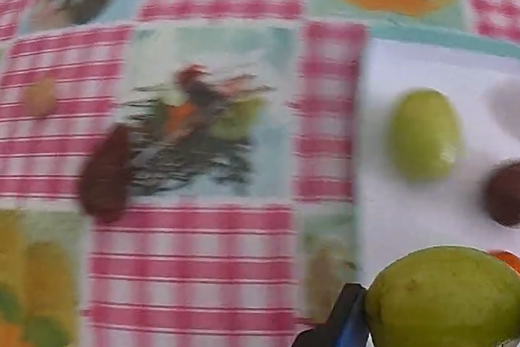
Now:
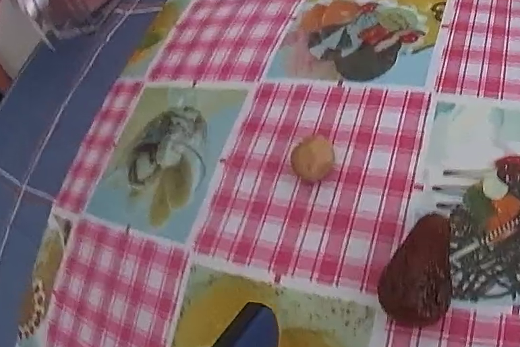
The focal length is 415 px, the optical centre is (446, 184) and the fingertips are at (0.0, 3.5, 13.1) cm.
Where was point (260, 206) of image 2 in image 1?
[9, 146]
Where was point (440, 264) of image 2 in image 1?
[117, 165]
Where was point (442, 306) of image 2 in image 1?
[120, 200]
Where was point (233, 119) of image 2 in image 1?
out of view
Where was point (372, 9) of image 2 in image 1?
out of view
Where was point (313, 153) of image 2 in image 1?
[39, 92]
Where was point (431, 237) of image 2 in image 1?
[113, 144]
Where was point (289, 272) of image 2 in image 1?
[28, 197]
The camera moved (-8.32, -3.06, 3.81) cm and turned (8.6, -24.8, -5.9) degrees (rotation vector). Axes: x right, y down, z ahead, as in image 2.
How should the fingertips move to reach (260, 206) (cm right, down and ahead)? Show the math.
Match in image 1: (9, 146)
Lens distortion: too large to triangulate
Depth ≈ 22.3 cm
Right of the camera ≈ -10.7 cm
Down from the camera ≈ 1.3 cm
Offset = (right, down, depth) − fingertips = (-10.7, 1.3, 22.3) − (0.0, 3.5, 13.1) = (-10.7, -2.2, 9.2) cm
Between the fingers? no
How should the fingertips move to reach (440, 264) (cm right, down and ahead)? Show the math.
Match in image 1: (117, 165)
Lens distortion: too large to triangulate
Depth ≈ 18.4 cm
Right of the camera = (x − centre x) × depth / focal length = (440 − 446) × 18.4 / 415 = -0.3 cm
Down from the camera = (y − centre y) × depth / focal length = (264 − 184) × 18.4 / 415 = 3.5 cm
Offset = (right, down, depth) − fingertips = (-0.3, 3.5, 18.4) − (0.0, 3.5, 13.1) = (-0.3, 0.0, 5.3) cm
Between the fingers? no
